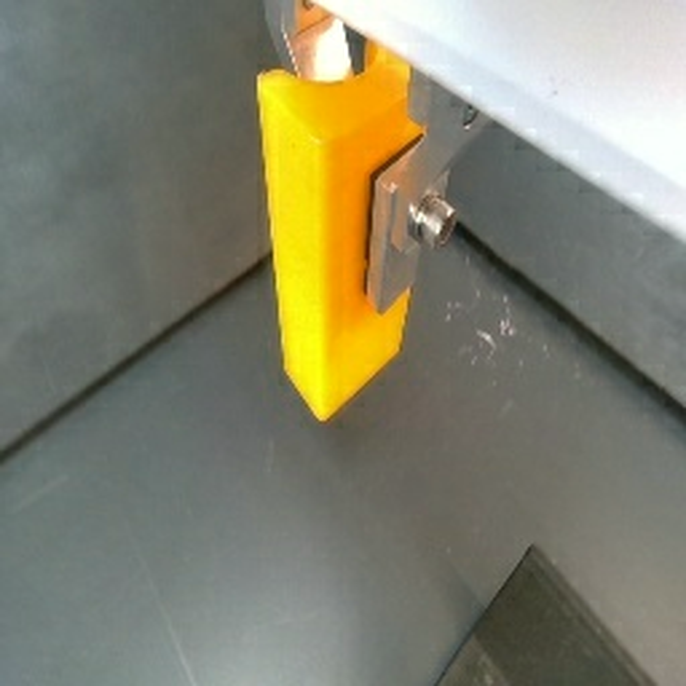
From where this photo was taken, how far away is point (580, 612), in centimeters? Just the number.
15.4
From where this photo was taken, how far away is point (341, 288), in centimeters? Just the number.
13.9
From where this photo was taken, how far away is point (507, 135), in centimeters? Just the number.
27.7
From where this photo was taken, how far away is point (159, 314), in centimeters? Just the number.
26.0
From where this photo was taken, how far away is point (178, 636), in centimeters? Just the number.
19.0
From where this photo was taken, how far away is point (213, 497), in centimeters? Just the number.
22.0
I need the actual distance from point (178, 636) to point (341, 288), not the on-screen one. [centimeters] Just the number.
14.5
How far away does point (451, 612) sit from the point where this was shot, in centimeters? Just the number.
19.0
